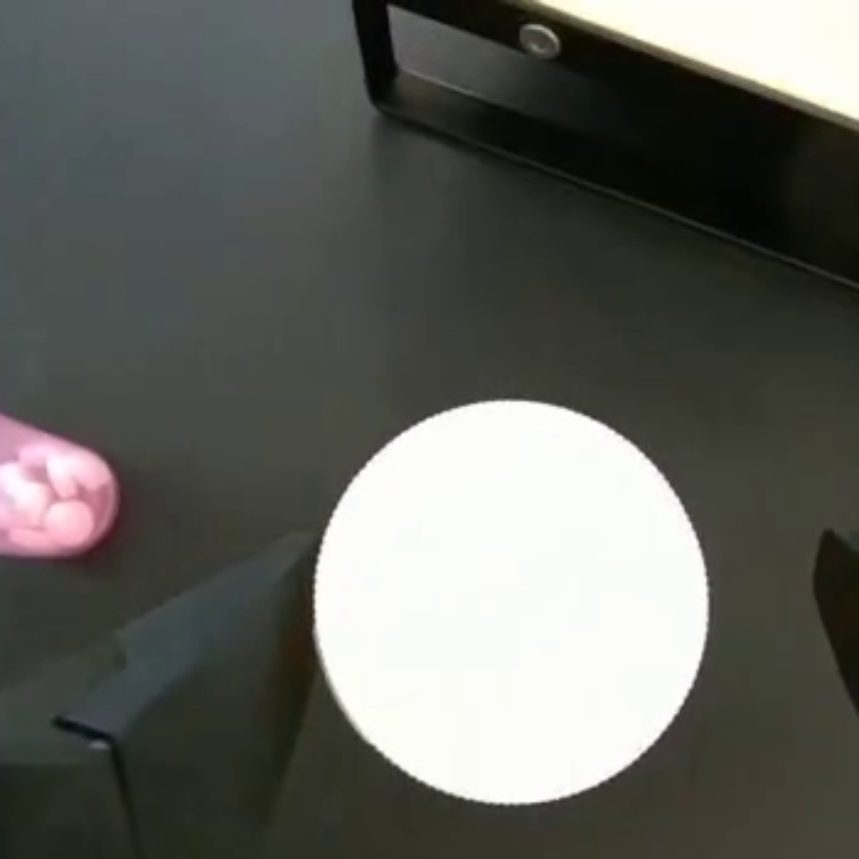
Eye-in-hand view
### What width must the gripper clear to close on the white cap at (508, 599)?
About 1.6 in.

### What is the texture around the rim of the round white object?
Its rim has fine, evenly spaced ridges all the way around.

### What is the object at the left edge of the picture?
a pink, see-through container with small rounded pieces inside

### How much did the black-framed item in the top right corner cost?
The photo doesn't show what it cost, so I can't tell.

